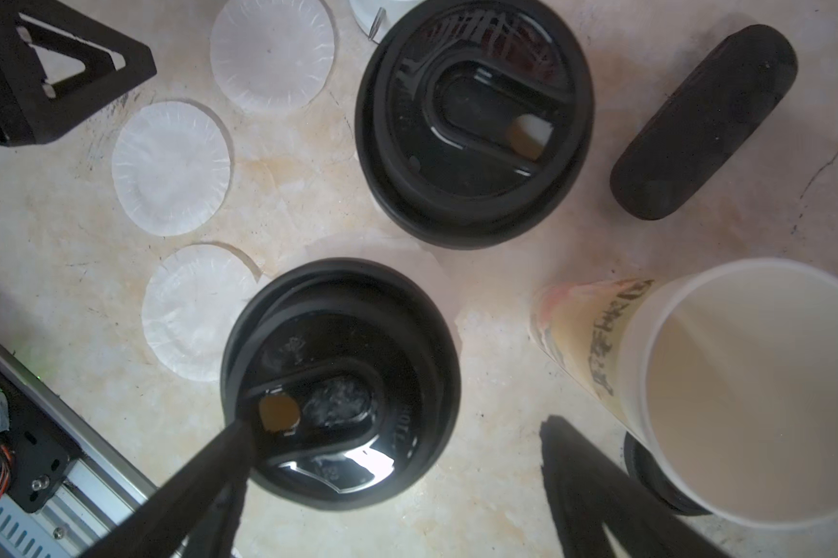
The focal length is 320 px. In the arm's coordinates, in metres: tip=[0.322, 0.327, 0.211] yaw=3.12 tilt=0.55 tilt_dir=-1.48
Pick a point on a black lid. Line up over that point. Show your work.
Black lid: at (342, 381)
Spot straight below the gripper: (397, 428)
Offset right in the image ≈ -0.019 m
Offset up in the image ≈ 0.015 m
Image right, in the arm's axes = (cos(yaw), sin(yaw)) = (cos(3.12), sin(3.12)) = (-1.000, 0.022)
Image up, in the arm's axes = (-sin(yaw), cos(yaw)) = (-0.022, -1.000)
Move = offset right × image right + offset up × image up = -0.019 × (-1.000, 0.022) + 0.015 × (-0.022, -1.000) = (0.019, -0.015) m
Target = tip + move = (0.322, 0.327) + (0.019, -0.015) = (0.341, 0.312) m
Length of the move = √(0.019² + (-0.015)²) = 0.024 m
Lined up already (within 0.02 m)? 0.024 ≥ 0.02, so no
